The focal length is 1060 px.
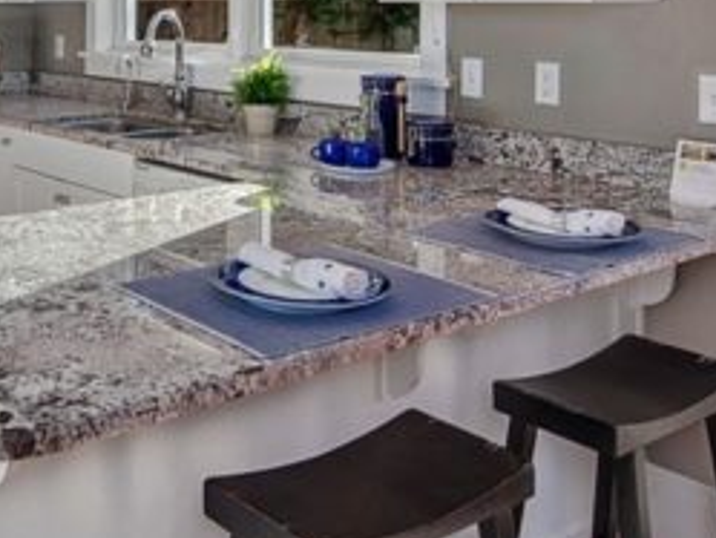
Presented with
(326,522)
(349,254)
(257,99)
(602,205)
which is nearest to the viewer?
(326,522)

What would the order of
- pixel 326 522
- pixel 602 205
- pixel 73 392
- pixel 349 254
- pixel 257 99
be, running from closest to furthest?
pixel 73 392 → pixel 326 522 → pixel 349 254 → pixel 602 205 → pixel 257 99

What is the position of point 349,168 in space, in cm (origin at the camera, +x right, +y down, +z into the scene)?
(-3, -27, 295)

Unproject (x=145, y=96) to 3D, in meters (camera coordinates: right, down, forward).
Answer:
(-0.86, -0.70, 4.28)

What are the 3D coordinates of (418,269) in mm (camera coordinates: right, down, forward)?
(95, -4, 1923)

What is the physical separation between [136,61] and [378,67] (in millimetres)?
1213

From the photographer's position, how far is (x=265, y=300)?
5.25 feet

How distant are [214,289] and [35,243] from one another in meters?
0.42

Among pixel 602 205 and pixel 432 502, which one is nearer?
pixel 432 502

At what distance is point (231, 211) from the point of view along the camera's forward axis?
2.31 m

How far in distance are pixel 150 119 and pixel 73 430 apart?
3004mm

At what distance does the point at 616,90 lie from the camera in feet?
9.42

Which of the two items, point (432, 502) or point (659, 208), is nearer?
point (432, 502)

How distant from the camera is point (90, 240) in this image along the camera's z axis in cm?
195

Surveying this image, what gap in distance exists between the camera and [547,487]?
2694mm

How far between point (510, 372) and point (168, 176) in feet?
4.20

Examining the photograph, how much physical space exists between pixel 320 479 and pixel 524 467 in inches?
12.1

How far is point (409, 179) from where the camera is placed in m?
2.84

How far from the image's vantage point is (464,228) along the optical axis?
2.27 meters

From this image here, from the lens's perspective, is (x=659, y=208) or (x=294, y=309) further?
(x=659, y=208)

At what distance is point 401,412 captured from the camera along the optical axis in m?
1.93

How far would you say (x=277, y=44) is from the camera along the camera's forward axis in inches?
154

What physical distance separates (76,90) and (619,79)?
2625 millimetres
